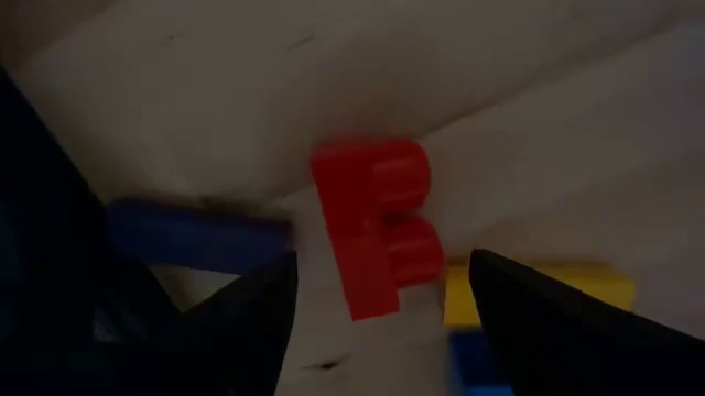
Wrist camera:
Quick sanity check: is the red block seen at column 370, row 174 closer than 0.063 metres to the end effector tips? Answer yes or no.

Yes

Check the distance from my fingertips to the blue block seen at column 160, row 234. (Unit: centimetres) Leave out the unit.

10.2

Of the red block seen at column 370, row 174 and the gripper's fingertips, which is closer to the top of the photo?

The red block seen at column 370, row 174

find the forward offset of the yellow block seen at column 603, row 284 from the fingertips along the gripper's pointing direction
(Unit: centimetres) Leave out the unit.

2.7

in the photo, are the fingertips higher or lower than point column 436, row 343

Higher

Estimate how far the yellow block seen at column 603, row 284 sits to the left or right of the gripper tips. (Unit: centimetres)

9.0 to the right

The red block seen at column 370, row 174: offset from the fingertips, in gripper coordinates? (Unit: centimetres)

0.5 to the left / 2.1 up / 2.5 forward

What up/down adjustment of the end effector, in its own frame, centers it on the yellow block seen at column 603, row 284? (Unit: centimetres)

2.5 down

